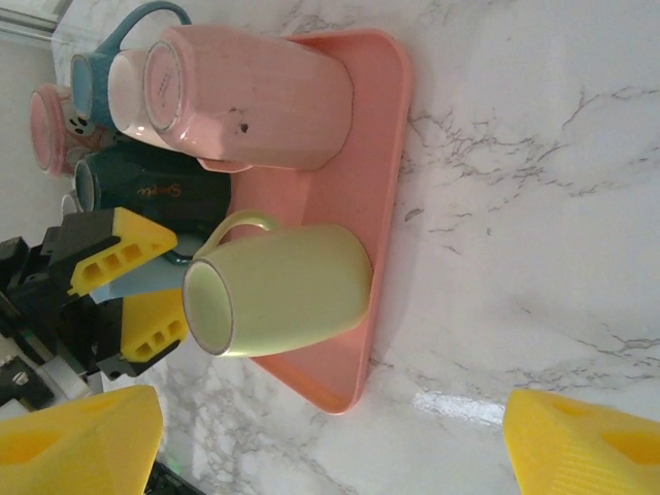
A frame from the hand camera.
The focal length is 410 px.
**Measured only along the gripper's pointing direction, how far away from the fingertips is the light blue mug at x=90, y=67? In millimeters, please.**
Roughly 271 mm

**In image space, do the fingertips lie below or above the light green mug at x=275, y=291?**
Below

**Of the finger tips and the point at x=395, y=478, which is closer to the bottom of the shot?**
The point at x=395, y=478

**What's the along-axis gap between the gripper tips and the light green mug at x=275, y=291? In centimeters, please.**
Roughly 12.6 cm

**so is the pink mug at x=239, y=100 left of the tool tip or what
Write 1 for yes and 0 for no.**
1

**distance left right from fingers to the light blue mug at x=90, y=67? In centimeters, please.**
18.9 cm to the left

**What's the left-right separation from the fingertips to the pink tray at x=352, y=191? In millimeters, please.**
13 mm to the right

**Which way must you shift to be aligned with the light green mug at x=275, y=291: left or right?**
Left

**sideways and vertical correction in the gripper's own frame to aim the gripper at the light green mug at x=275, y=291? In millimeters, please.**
32 mm to the left / 43 mm down

